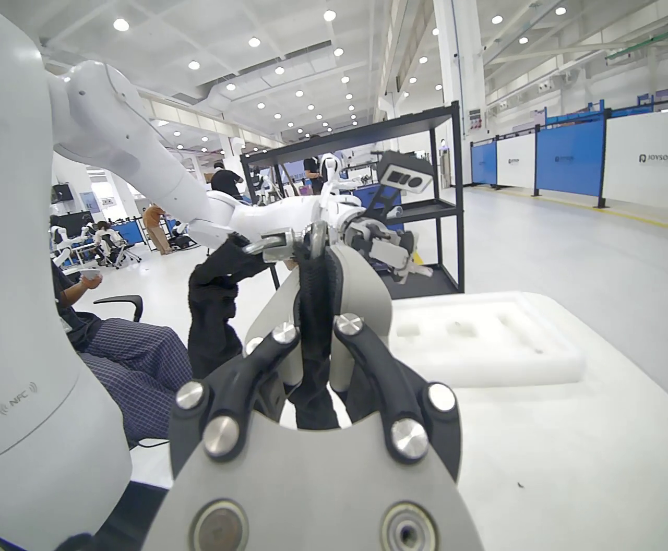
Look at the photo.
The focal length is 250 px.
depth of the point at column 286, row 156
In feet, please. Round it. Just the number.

4

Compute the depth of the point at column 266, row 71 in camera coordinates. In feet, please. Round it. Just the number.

19

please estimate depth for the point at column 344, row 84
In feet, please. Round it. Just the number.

20

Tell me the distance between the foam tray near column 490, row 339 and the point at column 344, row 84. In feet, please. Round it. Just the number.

24

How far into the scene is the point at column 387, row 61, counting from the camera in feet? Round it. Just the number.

17

